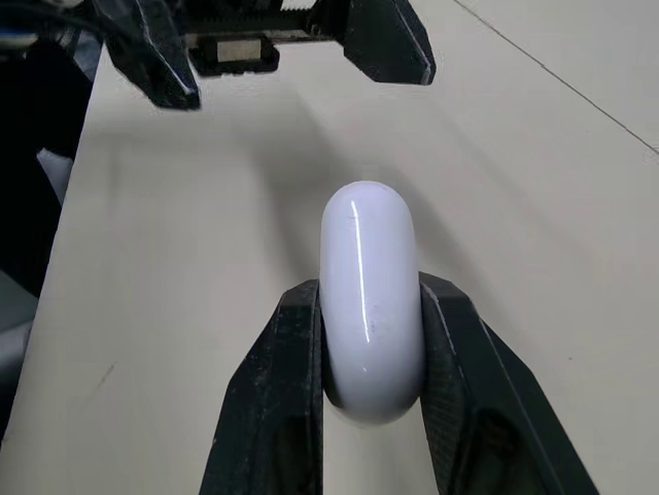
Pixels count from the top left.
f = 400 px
How wide must the gripper open to fit around the case?
a) 3.3 centimetres
b) 1.9 centimetres

b

What's the real length of the case, longest dimension?
a) 3.0 centimetres
b) 5.1 centimetres

b

